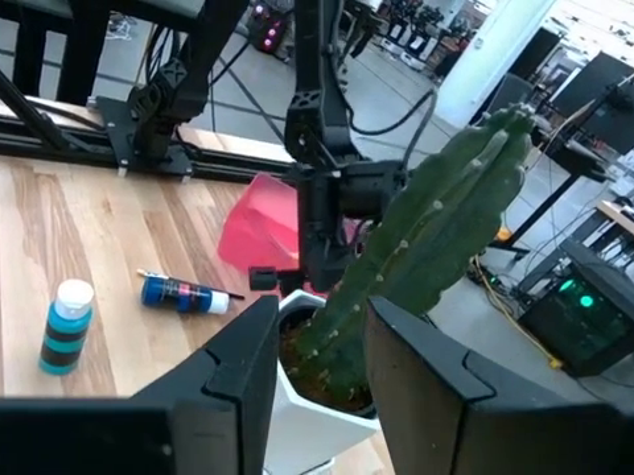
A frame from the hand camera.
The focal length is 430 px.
**Question:** Check whether the width of the paint bottle at pixel [71, 309] is under 8.1 cm.
**Answer:** yes

**Question:** How far into the scene is the paint bottle at pixel [71, 309], counting from the camera?
**Answer:** It's about 35.3 cm away.

